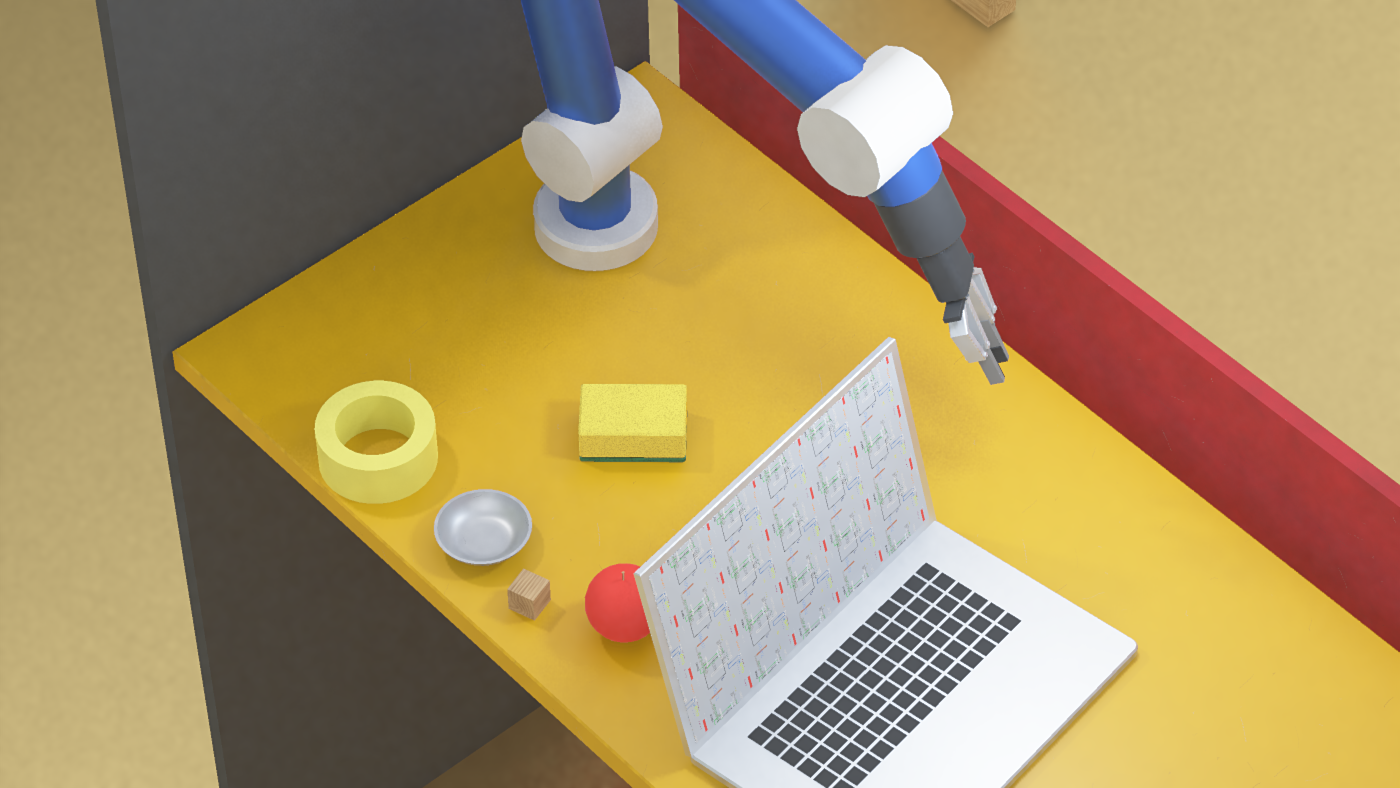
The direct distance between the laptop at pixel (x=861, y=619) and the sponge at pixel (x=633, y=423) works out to 0.31 m.
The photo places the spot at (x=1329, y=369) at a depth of 5.55 m.
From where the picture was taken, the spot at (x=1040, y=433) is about 4.24 m away.
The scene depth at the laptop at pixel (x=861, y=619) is 4.07 m.
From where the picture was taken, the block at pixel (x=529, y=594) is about 4.08 m away.
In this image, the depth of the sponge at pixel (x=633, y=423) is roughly 4.20 m.
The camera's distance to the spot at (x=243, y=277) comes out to 4.35 m.
